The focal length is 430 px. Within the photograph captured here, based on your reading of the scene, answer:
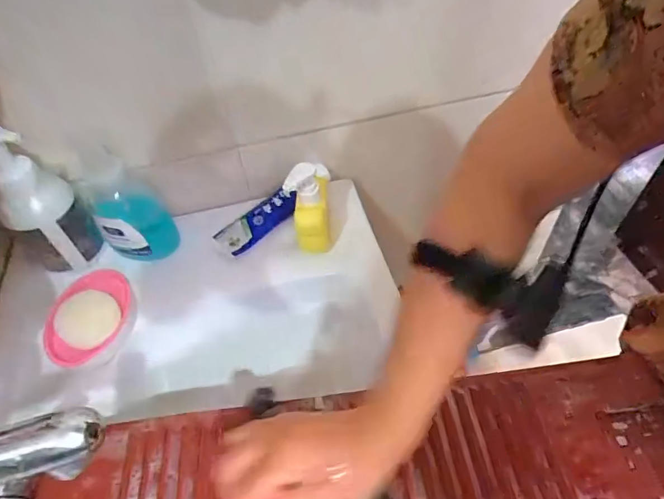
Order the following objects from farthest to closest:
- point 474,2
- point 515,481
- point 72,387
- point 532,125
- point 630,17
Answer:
point 474,2 > point 72,387 > point 515,481 > point 532,125 > point 630,17

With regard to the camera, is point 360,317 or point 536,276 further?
point 360,317

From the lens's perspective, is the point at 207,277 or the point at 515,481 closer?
the point at 515,481

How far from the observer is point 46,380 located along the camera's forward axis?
45.6cm

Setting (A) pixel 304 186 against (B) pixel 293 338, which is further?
(B) pixel 293 338

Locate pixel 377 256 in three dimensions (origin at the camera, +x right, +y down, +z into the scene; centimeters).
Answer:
(5.6, 0.9, 52.9)

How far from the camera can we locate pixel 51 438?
0.193m

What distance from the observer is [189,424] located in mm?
401

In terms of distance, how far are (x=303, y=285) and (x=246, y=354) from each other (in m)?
0.116

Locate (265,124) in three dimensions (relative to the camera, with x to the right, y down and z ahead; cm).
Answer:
(-8.6, -16.3, 56.5)

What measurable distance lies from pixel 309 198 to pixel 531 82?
0.280m

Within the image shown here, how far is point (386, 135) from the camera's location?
2.082ft

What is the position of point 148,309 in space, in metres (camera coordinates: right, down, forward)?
(-0.221, 0.072, 0.521)

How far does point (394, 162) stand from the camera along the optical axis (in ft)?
2.221

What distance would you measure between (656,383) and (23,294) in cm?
71.7

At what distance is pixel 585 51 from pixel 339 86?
35.4 centimetres

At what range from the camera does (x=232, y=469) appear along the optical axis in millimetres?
309

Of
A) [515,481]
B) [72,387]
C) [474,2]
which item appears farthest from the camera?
[474,2]

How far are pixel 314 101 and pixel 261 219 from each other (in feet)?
0.556

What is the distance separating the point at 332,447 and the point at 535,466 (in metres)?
0.184

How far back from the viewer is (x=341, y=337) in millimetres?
550

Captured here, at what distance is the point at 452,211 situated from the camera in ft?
1.174

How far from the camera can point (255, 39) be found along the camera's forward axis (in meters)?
0.461
